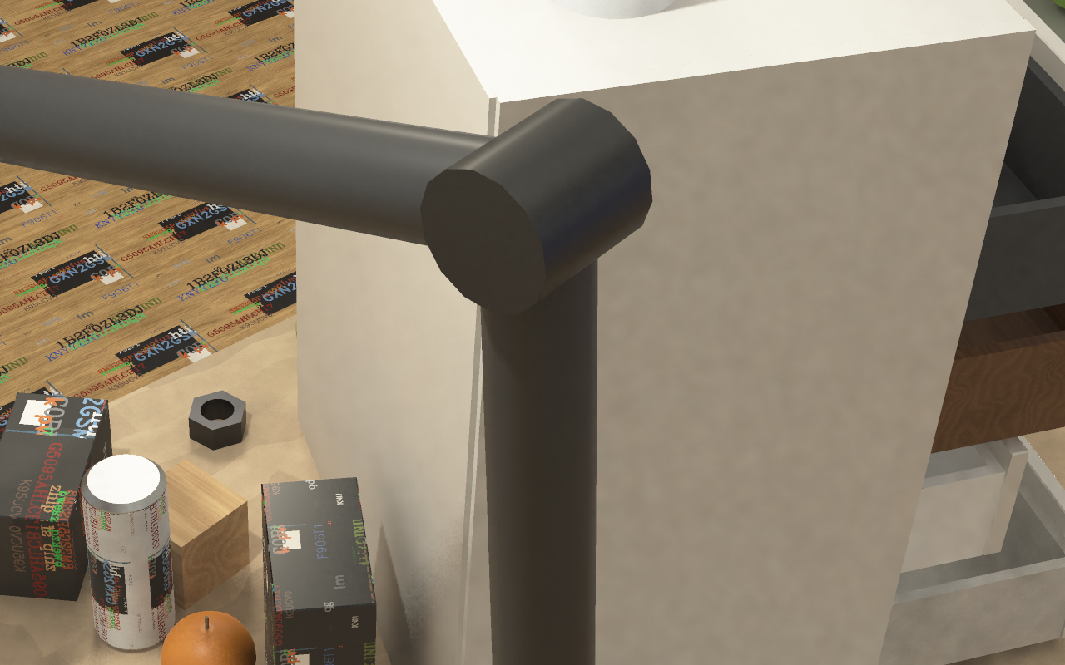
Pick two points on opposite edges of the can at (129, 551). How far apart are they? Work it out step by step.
Actual span ≈ 5.2 cm
Edges: (88, 555), (171, 549)
Span in the image = √((171 − 88)² + (555 − 549)²) = 83 px
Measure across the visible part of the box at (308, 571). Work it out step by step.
Actual span ≈ 6.2 cm
Edges: (264, 573), (370, 570)
Span in the image = √((370 − 264)² + (573 − 570)²) = 106 px
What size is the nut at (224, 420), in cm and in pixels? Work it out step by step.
Actual span ≈ 4.1 cm
Edges: (189, 420), (245, 420)
Span in the image = 245 − 189 = 56 px
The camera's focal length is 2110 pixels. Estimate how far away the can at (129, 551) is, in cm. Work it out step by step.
Distance = focal length × actual span ÷ span in the image = 2110 × 5.2 ÷ 83 = 132.2 cm
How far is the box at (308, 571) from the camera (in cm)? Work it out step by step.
Distance = focal length × actual span ÷ span in the image = 2110 × 6.2 ÷ 106 = 123.4 cm
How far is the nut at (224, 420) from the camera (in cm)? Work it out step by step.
Distance = focal length × actual span ÷ span in the image = 2110 × 4.1 ÷ 56 = 154.5 cm
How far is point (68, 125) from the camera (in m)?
0.93
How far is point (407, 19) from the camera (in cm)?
109.2
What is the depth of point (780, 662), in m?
1.32
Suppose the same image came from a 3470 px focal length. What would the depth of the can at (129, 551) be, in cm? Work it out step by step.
Distance = focal length × actual span ÷ span in the image = 3470 × 5.2 ÷ 83 = 217.4 cm
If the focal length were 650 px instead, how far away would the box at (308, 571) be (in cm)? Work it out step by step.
Distance = focal length × actual span ÷ span in the image = 650 × 6.2 ÷ 106 = 38.0 cm
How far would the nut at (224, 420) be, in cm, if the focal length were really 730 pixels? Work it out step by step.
Distance = focal length × actual span ÷ span in the image = 730 × 4.1 ÷ 56 = 53.4 cm
